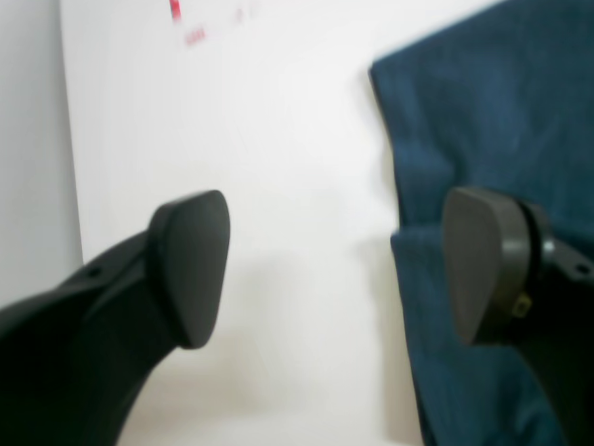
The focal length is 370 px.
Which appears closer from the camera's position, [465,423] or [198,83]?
[465,423]

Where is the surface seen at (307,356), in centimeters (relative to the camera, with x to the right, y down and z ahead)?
(0.8, 9.2, 25.3)

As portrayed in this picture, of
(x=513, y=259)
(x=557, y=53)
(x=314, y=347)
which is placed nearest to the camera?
(x=513, y=259)

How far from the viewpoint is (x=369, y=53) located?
0.800 ft

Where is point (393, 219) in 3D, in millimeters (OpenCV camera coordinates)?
(61, -2, 225)

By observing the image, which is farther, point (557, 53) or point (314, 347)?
point (314, 347)

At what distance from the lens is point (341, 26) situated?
257mm

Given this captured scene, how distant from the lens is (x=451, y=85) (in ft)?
0.696

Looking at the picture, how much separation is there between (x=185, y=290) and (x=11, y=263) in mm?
443

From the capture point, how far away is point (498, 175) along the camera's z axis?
0.195 m

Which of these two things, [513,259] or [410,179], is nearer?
[513,259]

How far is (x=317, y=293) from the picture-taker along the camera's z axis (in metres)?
0.250

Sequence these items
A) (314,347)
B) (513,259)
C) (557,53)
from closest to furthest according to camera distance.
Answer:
(513,259), (557,53), (314,347)

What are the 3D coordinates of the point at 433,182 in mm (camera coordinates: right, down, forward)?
(82, -24, 213)

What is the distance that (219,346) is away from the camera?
29.6cm

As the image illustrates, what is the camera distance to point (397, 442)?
0.212 m

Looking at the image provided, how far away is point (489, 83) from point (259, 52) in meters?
0.173

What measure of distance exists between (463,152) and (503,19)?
7.8 cm

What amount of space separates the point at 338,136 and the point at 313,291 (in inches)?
4.20

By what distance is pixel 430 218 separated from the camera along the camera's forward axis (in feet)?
0.698

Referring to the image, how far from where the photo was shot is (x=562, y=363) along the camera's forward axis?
66 millimetres

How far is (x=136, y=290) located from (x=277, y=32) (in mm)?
260

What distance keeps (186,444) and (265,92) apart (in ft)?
0.966
